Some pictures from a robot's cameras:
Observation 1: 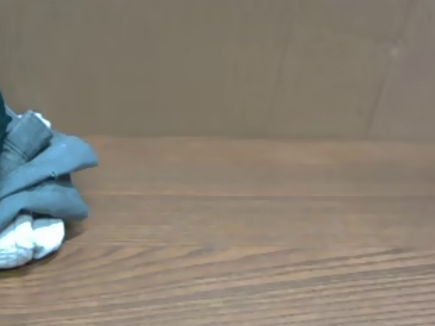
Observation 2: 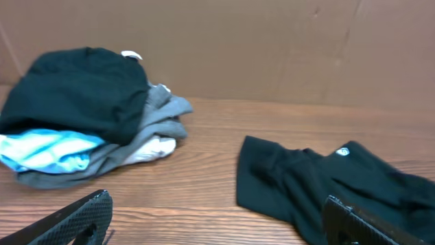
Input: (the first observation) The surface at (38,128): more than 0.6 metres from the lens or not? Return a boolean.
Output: false
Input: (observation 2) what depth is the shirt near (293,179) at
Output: approximately 0.326 metres
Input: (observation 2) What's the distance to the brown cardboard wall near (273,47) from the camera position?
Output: approximately 0.556 metres
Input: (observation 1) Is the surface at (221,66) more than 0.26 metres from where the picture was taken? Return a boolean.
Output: true
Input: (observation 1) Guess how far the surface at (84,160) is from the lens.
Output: approximately 0.400 metres
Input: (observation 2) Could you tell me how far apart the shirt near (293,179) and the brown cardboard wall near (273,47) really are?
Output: approximately 0.357 metres
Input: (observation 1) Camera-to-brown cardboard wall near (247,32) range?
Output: approximately 0.579 metres
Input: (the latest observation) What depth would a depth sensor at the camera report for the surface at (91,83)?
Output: approximately 0.327 metres
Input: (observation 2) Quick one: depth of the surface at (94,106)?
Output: approximately 0.300 metres
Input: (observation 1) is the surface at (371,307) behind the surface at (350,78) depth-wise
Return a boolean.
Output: false
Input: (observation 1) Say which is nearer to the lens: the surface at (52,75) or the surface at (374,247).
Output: the surface at (374,247)
